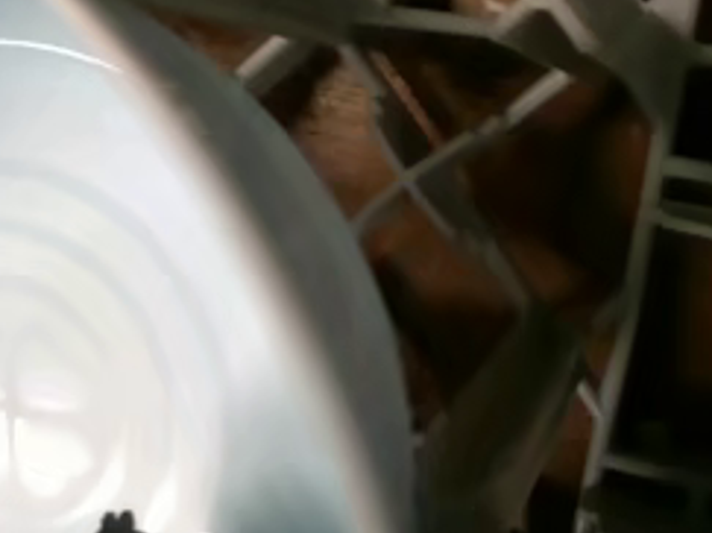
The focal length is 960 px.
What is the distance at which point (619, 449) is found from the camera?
17.0 cm

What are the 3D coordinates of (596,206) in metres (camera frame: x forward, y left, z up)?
(0.174, -0.044, 0.011)

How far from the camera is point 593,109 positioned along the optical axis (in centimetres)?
17.1

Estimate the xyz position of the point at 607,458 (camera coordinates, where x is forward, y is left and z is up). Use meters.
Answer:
(0.169, -0.044, -0.034)

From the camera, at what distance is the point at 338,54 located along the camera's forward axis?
186 mm

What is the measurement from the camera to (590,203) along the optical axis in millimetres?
175

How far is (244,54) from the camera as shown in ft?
0.610

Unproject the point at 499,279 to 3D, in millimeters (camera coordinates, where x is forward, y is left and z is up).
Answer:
(174, -26, -2)

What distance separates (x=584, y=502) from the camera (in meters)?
0.169

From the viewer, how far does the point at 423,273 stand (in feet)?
0.618

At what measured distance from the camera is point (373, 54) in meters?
0.182

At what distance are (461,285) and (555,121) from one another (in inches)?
1.42

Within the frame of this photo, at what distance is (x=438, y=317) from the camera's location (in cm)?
18.9
